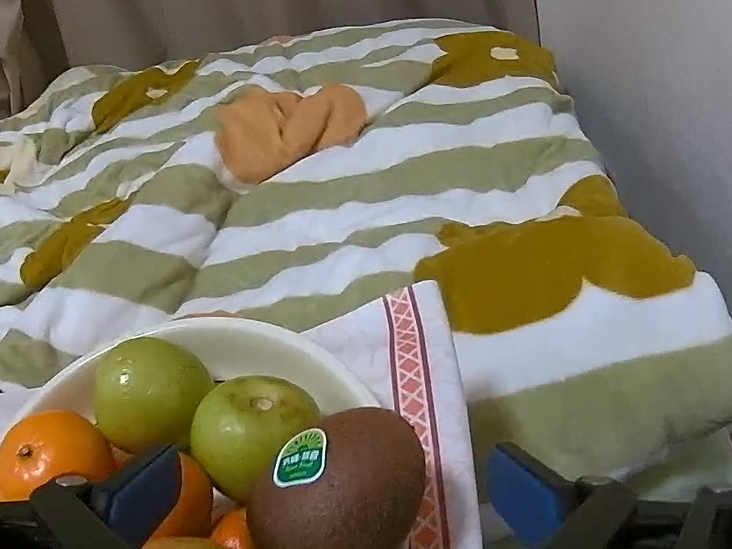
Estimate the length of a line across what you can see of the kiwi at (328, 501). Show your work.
Real span ≈ 4.6 cm
Edge pixels: (273, 466), (399, 546)
Apparent span = √((399 − 273)² + (546 − 466)²) = 149 px
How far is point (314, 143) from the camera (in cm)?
76.7
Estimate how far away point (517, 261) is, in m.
0.423
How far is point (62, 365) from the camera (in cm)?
55.8
